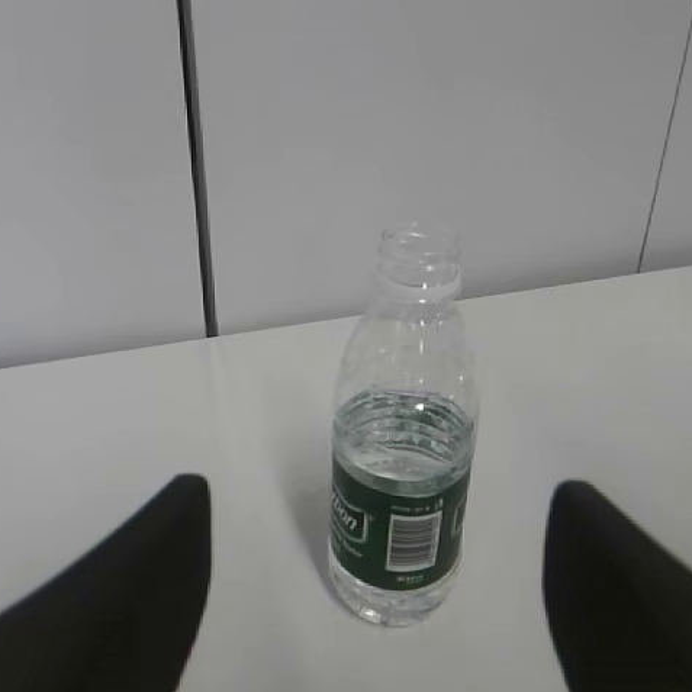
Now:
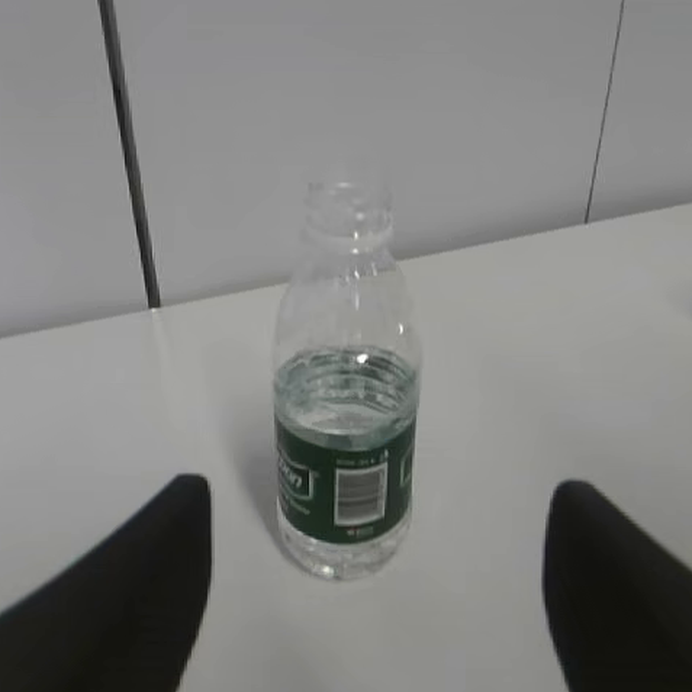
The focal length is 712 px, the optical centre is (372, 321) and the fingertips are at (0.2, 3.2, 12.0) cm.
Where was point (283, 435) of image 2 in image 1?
[340, 475]
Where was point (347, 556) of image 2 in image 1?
[393, 602]
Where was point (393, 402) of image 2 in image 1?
[447, 450]
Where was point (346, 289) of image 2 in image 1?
[411, 336]
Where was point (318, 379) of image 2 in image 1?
[375, 421]
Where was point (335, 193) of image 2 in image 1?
[407, 243]
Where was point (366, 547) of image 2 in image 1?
[413, 595]
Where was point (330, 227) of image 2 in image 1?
[399, 276]
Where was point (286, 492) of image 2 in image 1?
[339, 533]
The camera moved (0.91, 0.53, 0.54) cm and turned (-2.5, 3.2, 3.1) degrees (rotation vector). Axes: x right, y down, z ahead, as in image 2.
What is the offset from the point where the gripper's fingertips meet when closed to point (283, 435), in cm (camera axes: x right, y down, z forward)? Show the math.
Match in image 1: (340, 475)
Lens distortion: small
With the camera's turn undone = (340, 475) rotated by (2.5, -3.2, -3.1) degrees = (308, 446)
Parallax in x = 308 - 283 = 25 px
Pixels from centre = 308 - 372 = -64 px
Depth = (focal length * move right - pixels from centre * move ahead) / parallax = (712 * 0.91 - (-64) * 0.54) / 25 = (647.92 - (-34.56)) / 25 = 682.48 / 25 = 27.3 cm
Right of the camera = (x - centre x) * depth / focal length = (283 - 372) * 27.3 / 712 = -3.4 cm
Down from the camera = (y - centre y) * depth / focal length = (435 - 321) * 27.3 / 712 = 4.4 cm
Offset = (right, down, depth) - fingertips = (-3.4, 4.4, 27.3) - (0.2, 3.2, 12.0) = (-3.6, 1.2, 15.3) cm
Between the fingers? no
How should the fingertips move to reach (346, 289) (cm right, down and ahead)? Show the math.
Match in image 1: (411, 336)
Lens distortion: small
With the camera's turn undone = (411, 336) rotated by (2.5, -3.2, -3.1) degrees = (371, 304)
Parallax in x = 371 - 346 = 25 px
Pixels from centre = 371 - 372 = -1 px
Depth = (focal length * move right - pixels from centre * move ahead) / parallax = (712 * 0.91 - (-1) * 0.54) / 25 = (647.92 - (-0.54)) / 25 = 648.46 / 25 = 25.9 cm
Right of the camera = (x - centre x) * depth / focal length = (346 - 372) * 25.9 / 712 = -0.9 cm
Down from the camera = (y - centre y) * depth / focal length = (289 - 321) * 25.9 / 712 = -1.2 cm
Offset = (right, down, depth) - fingertips = (-0.9, -1.2, 25.9) - (0.2, 3.2, 12.0) = (-1.1, -4.4, 13.9) cm
Between the fingers? no
